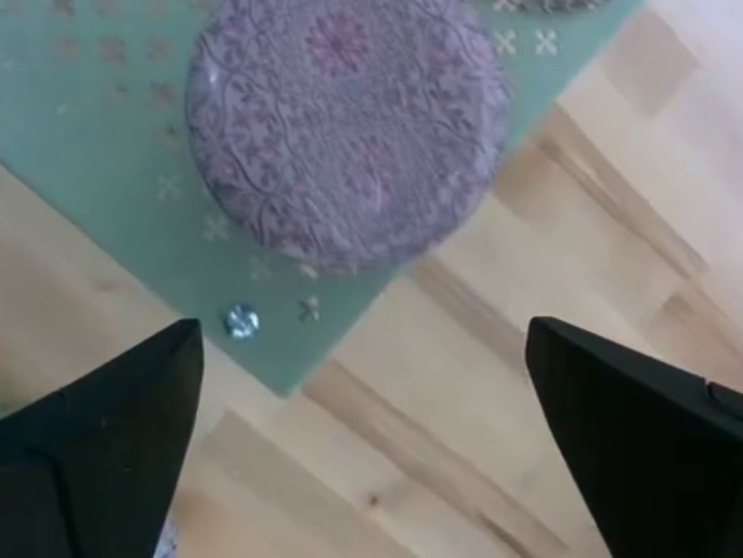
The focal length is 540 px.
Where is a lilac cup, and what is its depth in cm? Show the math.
Location: (342, 110)
Edges: (185, 116), (507, 116)
Apparent size = 507 − 185 = 322 px
Real size ≈ 6.1 cm
Depth = focal length × real size / apparent size = 540 × 6.1 / 322 = 10.2 cm
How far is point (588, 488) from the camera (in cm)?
8.8
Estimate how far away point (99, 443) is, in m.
0.065
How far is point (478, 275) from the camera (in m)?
0.290
